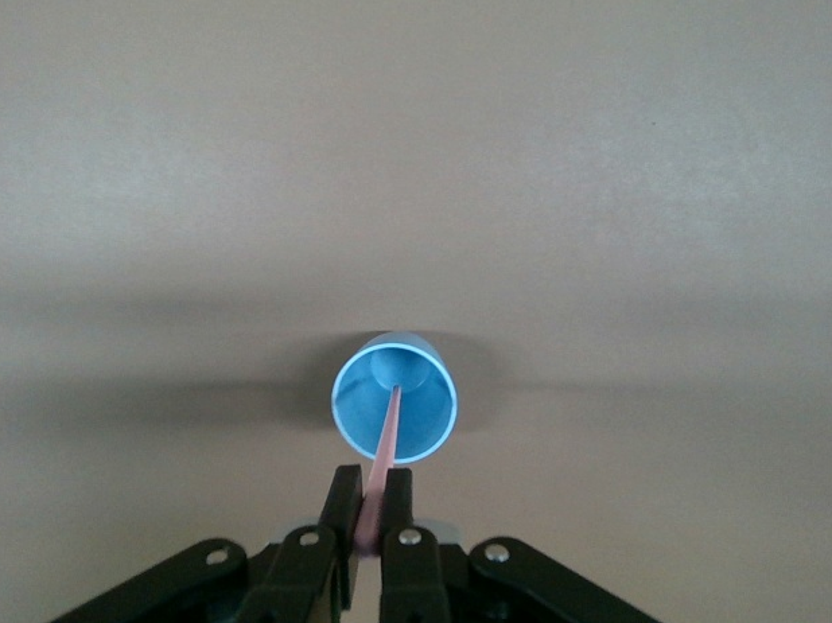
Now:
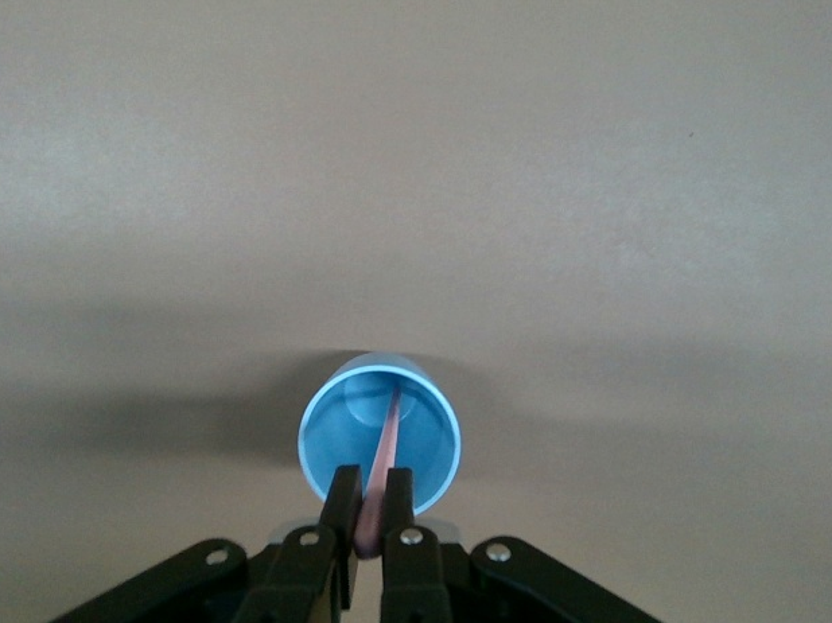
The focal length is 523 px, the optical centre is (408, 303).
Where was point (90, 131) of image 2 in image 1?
[146, 167]
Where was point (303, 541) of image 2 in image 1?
on the gripper
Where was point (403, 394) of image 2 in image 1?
[418, 365]
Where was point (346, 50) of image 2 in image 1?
[348, 79]
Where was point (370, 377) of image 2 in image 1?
[389, 351]
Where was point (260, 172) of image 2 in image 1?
[285, 189]
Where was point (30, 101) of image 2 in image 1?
[98, 148]
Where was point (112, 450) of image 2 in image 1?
[186, 423]
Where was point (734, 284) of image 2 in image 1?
[701, 252]
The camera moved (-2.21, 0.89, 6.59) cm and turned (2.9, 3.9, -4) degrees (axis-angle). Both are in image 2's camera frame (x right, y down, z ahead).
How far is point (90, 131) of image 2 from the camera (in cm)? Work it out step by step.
Same point in image 1: (146, 167)
Lens distortion: small
Without the rotation = (146, 167) rotated by (-2.9, -3.9, 4) degrees = (113, 171)
Disparity in y = 171 − 131 = 40 px
Pixels from centre = 171 − 303 = -132 px
Depth = (focal length × move down − pixels from centre × move ahead) ÷ disparity = (523 × 0.89 − (-132) × 6.59) ÷ 40 = (465.47 − (-869.88)) ÷ 40 = 1335.35 ÷ 40 = 33.4 cm
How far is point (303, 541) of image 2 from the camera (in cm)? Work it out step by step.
Same point in image 1: it moves with the camera, so can't triangulate
Estimated depth ≈ 11.5 cm
